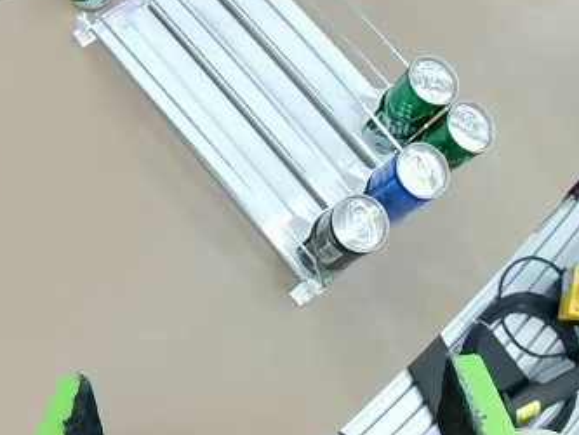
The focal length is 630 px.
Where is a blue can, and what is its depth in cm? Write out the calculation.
Location: (414, 178)
Edge pixels: (393, 158), (425, 201)
Apparent size = sqrt((425 - 393)^2 + (201 - 158)^2) = 54 px
Actual size: about 4.7 cm
Depth = focal length * actual size / apparent size = 630 * 4.7 / 54 = 54.8 cm
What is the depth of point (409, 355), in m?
0.638
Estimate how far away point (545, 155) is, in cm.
73.1
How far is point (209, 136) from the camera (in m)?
0.656
